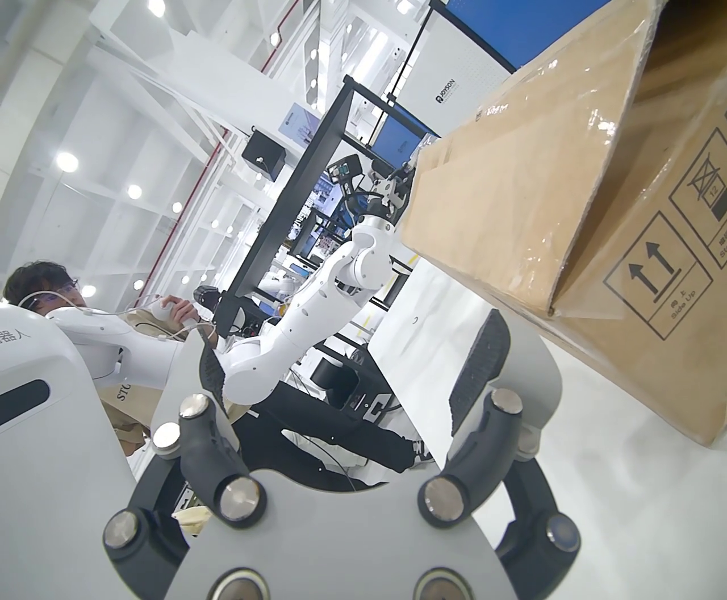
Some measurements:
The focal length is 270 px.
Let me check the distance from the surface at x=235, y=290 to the surface at x=543, y=281. Give it in inches. No need to be exact.
Answer:
~37 inches.
Give me the range from the camera to the box at x=568, y=186. Give it in inches. No need to be exact.
Answer:
~4 inches.
Range to the surface at x=235, y=290 (inches)? No need to be exact.
Answer:
~37 inches.
what depth is the surface at x=559, y=126 at
Give it in inches. No need to be exact.
Answer:
~4 inches.
the surface at x=456, y=365 or the surface at x=422, y=324 nearer to camera
Answer:
The surface at x=456, y=365.
Find the real distance, not the image one, between the surface at x=622, y=586 and the box at x=568, y=186. Give it in inches. No need to be exact.
Answer:
~9 inches.
How far is it from the surface at x=422, y=324 over to the surface at x=559, y=126 (inches)? No need to be exact.
Answer:
~18 inches.
